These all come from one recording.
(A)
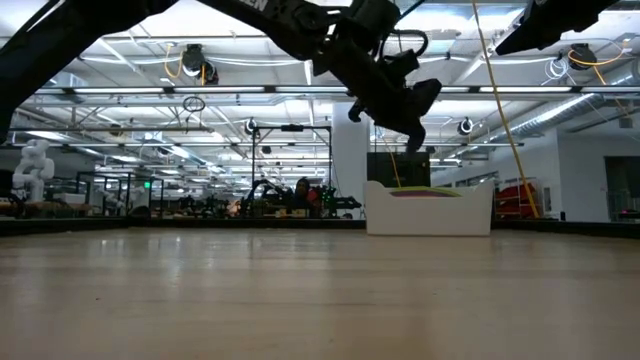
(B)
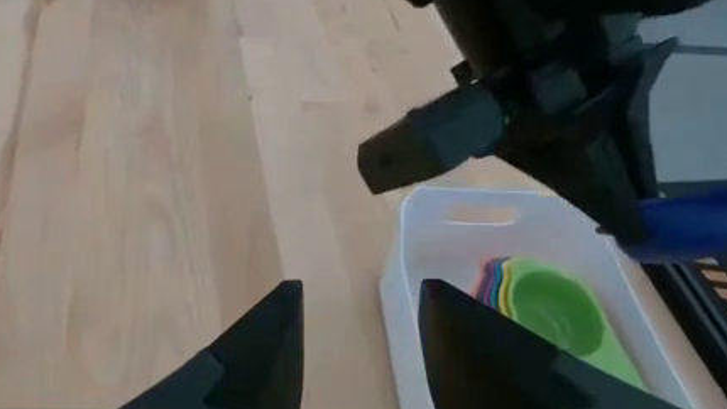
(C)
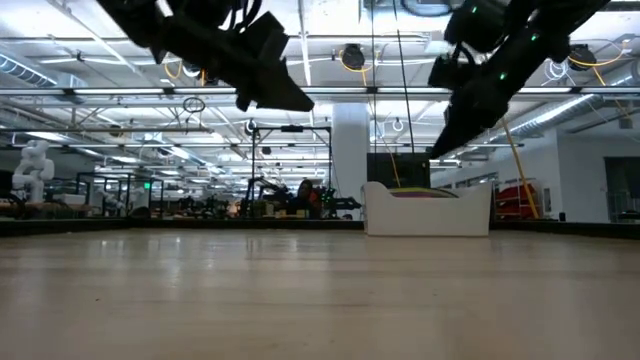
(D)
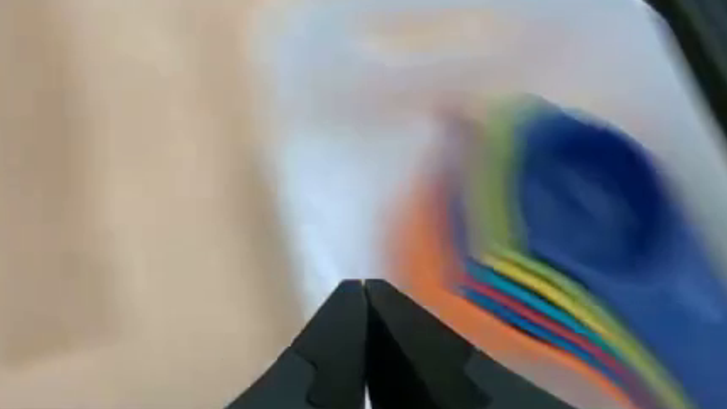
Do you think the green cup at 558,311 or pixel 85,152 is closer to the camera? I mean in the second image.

the green cup at 558,311

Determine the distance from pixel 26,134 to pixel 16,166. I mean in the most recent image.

1.5 cm

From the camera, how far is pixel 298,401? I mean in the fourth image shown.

6.0 cm

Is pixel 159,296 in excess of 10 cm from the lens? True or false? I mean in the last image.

true

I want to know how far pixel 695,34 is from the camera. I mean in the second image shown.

278.5 cm

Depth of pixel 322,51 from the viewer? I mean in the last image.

25.8 cm

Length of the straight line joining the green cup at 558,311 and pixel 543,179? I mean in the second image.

12.8 cm

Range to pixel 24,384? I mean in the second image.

28.9 cm

